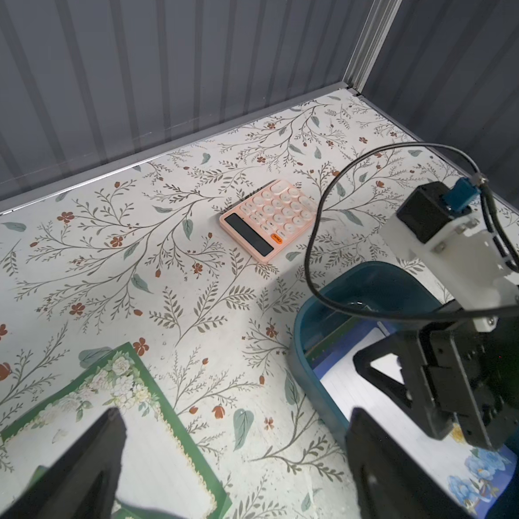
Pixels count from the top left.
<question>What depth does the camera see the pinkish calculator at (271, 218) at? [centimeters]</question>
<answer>40.6</answer>
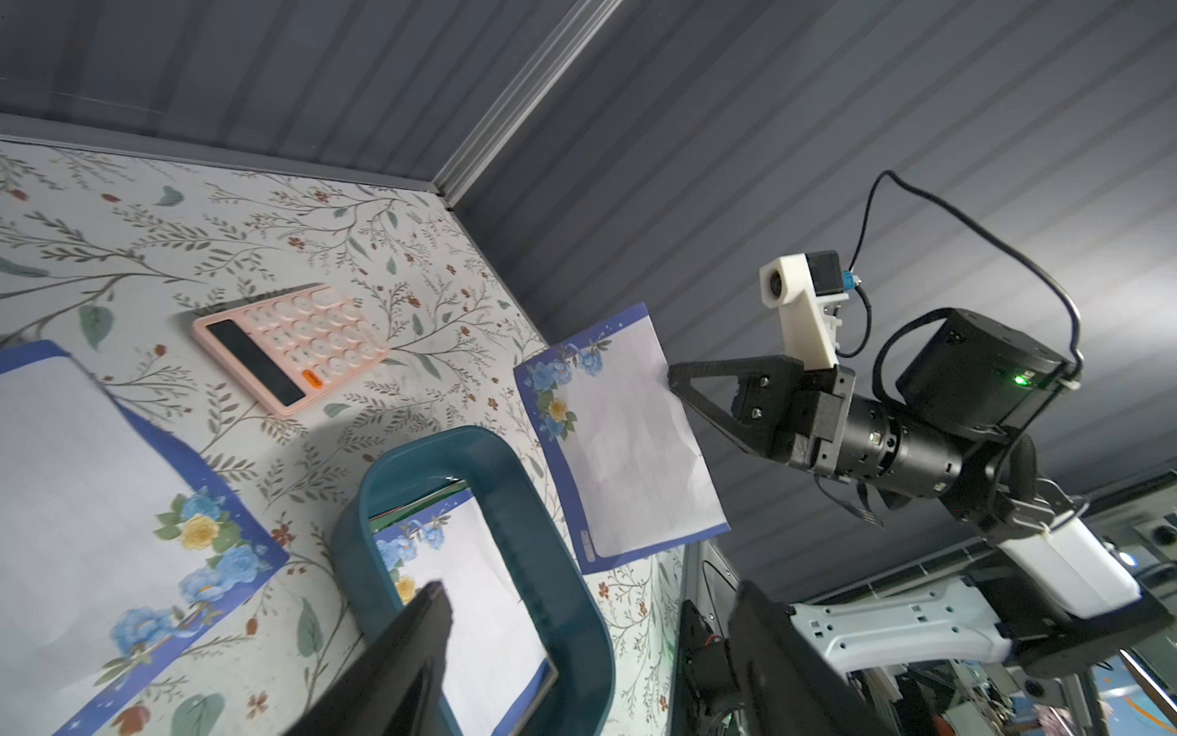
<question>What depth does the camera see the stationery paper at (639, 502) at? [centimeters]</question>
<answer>29.1</answer>
